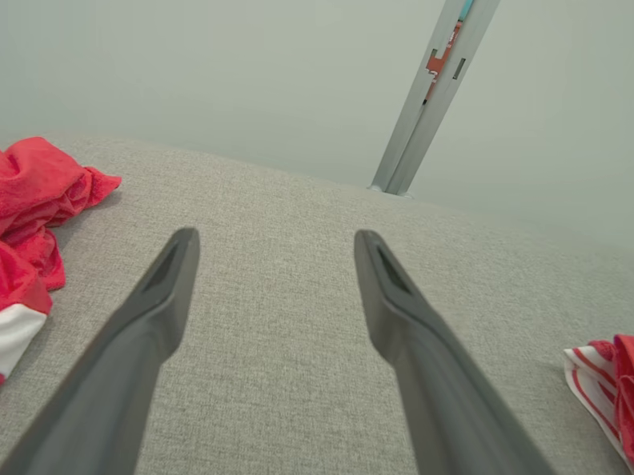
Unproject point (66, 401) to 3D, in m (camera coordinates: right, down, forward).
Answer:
(-0.040, 0.026, 0.058)

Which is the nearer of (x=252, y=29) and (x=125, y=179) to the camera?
(x=125, y=179)

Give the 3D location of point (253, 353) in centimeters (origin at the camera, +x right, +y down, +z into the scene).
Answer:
(-3.6, 6.5, 22.1)

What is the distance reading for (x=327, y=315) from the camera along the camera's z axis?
261mm

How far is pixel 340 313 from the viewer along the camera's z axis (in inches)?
10.43

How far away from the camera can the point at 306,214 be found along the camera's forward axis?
1.174ft

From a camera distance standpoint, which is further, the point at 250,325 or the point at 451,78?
the point at 451,78

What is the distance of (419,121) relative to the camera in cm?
71.9

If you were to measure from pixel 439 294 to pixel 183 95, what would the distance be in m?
0.557

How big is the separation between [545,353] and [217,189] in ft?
0.938

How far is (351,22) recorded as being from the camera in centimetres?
61.5

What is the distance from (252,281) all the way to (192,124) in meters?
0.519

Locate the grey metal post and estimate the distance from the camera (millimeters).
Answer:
(446, 65), 667 millimeters

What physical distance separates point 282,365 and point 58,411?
0.172 metres

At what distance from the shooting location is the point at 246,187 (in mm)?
372

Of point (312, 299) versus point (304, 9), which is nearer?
point (312, 299)

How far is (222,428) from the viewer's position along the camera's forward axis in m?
0.185

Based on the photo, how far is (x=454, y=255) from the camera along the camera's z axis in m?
0.371
